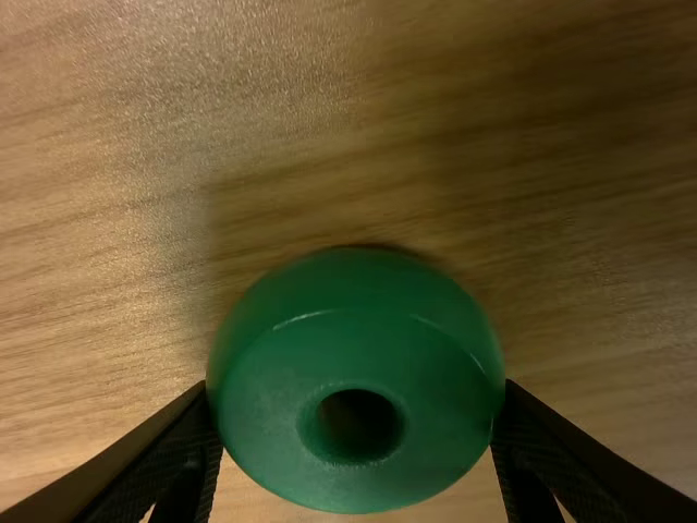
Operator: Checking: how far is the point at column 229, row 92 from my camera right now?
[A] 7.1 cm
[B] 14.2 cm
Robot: [A]
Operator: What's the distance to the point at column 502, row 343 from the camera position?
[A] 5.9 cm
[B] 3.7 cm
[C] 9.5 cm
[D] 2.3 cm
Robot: [C]
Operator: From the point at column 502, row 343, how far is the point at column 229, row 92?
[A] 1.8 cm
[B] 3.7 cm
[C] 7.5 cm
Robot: [C]
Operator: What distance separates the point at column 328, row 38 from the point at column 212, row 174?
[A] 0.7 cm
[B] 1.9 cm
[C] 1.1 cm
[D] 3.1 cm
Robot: [D]
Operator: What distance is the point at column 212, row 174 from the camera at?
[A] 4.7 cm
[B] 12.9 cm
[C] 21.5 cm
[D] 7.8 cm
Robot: [D]
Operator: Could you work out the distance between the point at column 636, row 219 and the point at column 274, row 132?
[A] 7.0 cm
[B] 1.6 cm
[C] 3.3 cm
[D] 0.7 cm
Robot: [A]
